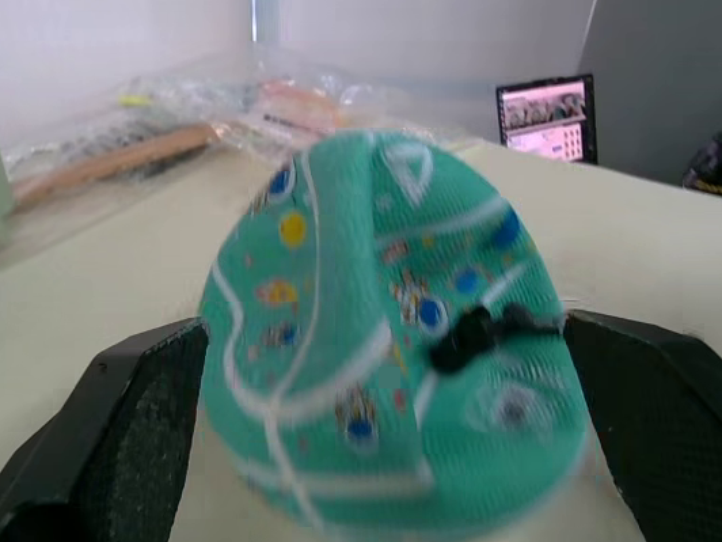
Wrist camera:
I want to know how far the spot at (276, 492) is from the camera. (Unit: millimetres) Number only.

137

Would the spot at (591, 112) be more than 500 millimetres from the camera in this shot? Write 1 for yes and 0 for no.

1

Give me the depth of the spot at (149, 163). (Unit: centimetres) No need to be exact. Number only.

51

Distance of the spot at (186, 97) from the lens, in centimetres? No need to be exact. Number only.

61

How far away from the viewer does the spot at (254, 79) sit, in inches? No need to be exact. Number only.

28

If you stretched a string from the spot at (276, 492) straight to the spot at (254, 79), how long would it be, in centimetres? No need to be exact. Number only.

67

